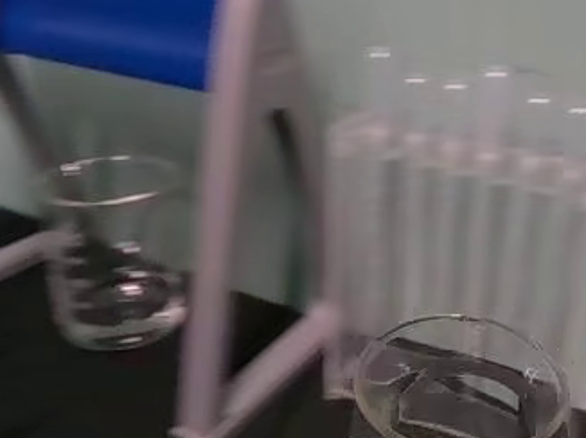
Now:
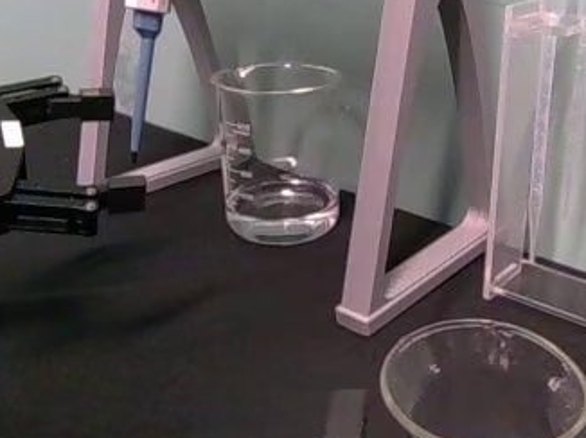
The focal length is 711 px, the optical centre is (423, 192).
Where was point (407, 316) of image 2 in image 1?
[253, 431]
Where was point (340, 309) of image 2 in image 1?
[177, 433]
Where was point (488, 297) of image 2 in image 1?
[329, 398]
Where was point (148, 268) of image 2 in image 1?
out of view
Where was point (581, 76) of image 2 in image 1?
[413, 183]
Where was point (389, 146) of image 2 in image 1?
[219, 271]
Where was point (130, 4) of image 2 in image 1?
out of view
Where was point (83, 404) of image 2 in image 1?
out of view
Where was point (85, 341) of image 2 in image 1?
out of view
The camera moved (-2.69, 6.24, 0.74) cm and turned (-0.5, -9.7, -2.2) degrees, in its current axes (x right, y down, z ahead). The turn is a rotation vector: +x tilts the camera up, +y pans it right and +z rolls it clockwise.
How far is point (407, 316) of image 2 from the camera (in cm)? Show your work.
Same point in image 1: (253, 431)
Lens distortion: small
With the camera's turn undone = (253, 431) rotated by (0.5, 9.7, 2.2) degrees = (368, 414)
Disparity in y = 414 − 316 = 98 px
Pixels from centre = 414 − 192 = 222 px
Depth = (focal length × move down − pixels from centre × move ahead) ÷ disparity = (711 × 6.24 − 222 × 0.74) ÷ 98 = (4436.64 − 164.28) ÷ 98 = 4272.36 ÷ 98 = 43.6 cm
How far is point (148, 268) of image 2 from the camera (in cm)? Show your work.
Same point in image 1: out of view, so can't triangulate
Depth by eye ≈ 47.4 cm
